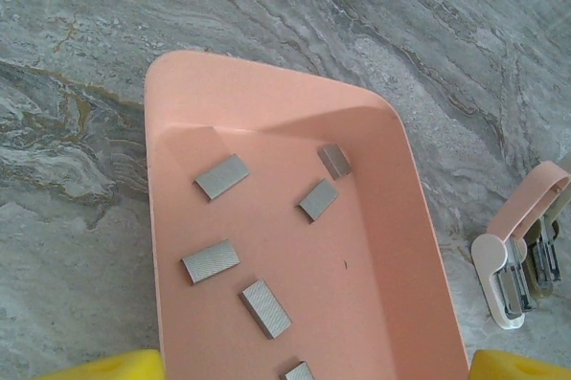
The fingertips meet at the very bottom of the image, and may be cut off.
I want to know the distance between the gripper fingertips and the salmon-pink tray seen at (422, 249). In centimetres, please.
About 11.5 centimetres.
